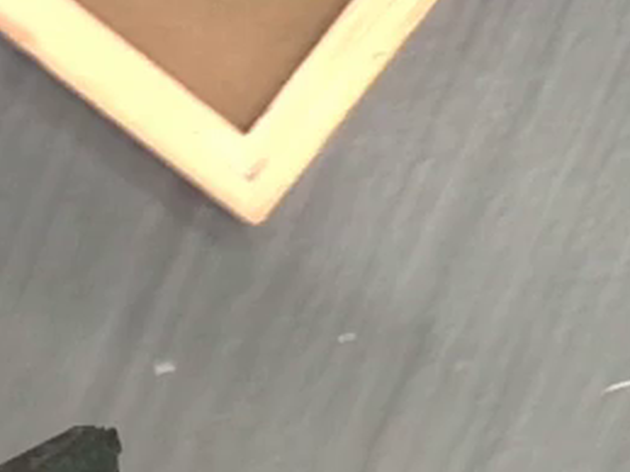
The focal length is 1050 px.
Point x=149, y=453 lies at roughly 26.5 cm from the camera.
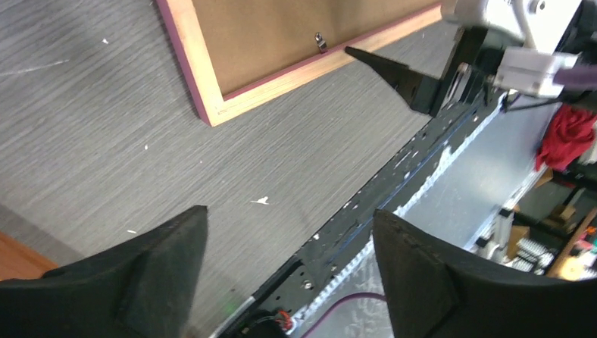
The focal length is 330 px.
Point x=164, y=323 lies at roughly 10.0 cm from the camera.
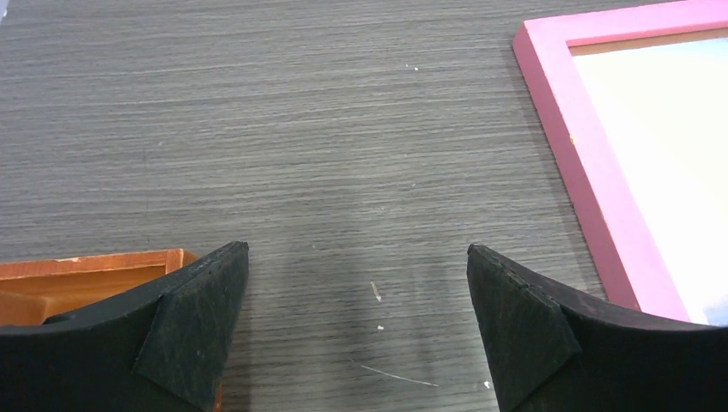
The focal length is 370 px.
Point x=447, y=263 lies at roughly 19.2 cm from the camera.
